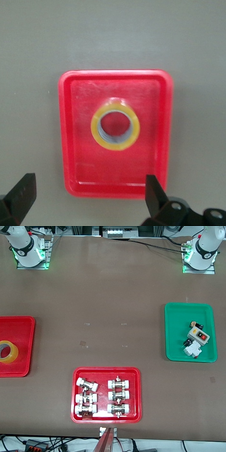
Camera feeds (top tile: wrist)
I'm curious how wide the tape near (x=115, y=145) is. I need it in m.
0.113 m
Tell me the distance from the viewpoint to the tray near (x=89, y=100). I need it in m.
0.471 m
Give me the width of the tray near (x=89, y=100), please. I need it in m.
0.267 m
